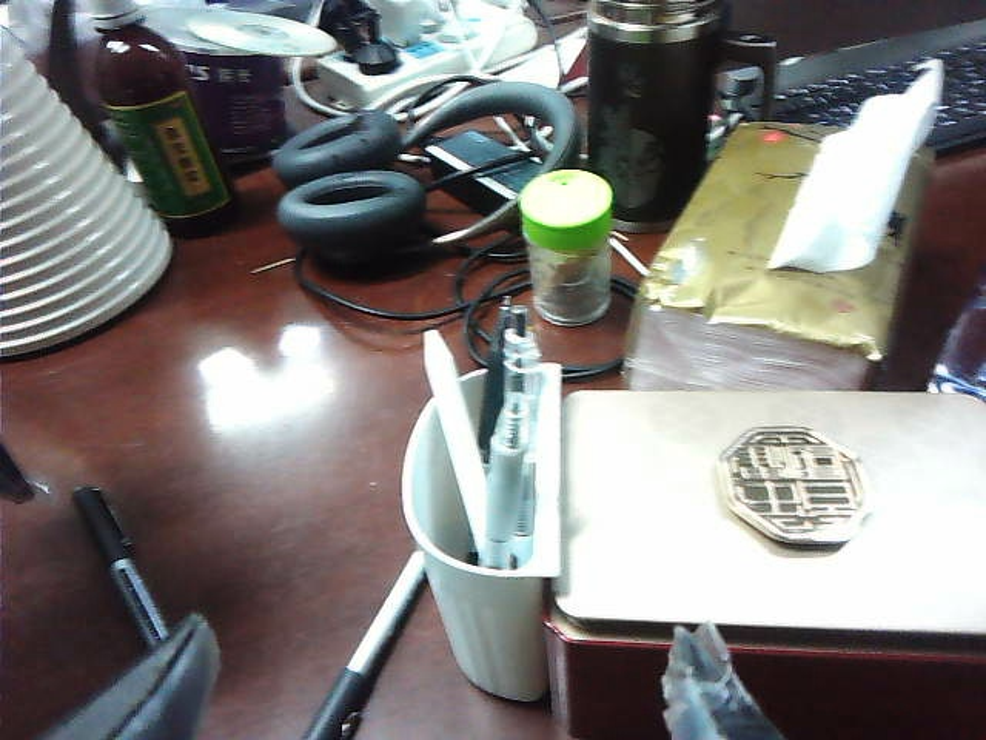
[INFO] side offset the pen @ (114, 543) (centimeters; count right as positive): -17.5
